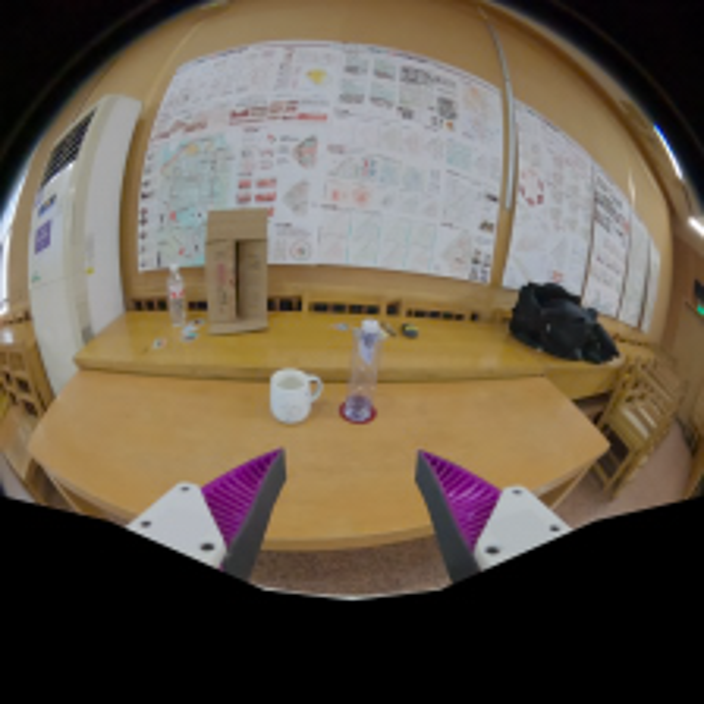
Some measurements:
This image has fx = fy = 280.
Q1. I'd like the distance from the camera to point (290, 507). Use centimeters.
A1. 40.4

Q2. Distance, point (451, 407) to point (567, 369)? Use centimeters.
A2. 71.7

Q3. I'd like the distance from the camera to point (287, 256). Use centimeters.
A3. 103.3

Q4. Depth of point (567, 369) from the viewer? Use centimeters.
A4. 93.1

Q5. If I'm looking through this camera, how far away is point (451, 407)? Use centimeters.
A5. 70.9

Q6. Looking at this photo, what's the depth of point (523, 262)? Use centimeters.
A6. 118.6

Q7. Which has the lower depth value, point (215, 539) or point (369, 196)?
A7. point (215, 539)

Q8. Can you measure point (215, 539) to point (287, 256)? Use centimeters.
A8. 108.5

